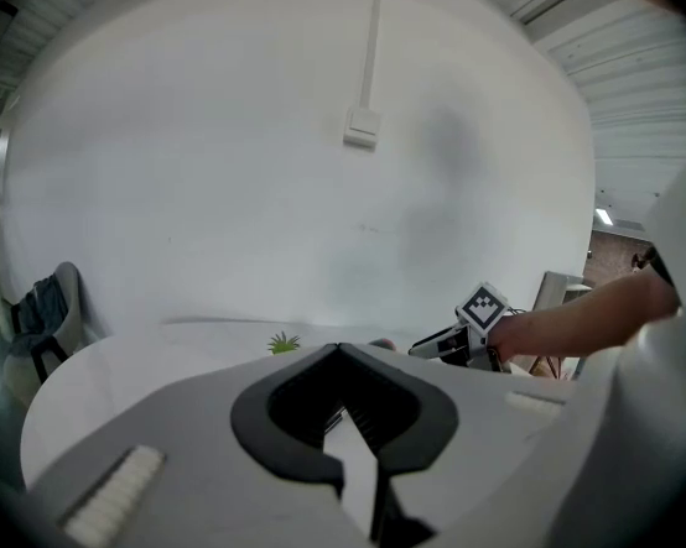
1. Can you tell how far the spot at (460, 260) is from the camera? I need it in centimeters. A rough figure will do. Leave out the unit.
58
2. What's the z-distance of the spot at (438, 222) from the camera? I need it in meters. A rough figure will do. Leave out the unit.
0.53
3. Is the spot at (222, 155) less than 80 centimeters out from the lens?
yes
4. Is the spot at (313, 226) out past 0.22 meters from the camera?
yes
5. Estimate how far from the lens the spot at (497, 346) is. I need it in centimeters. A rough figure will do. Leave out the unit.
26
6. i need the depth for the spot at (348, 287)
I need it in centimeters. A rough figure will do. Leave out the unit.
55
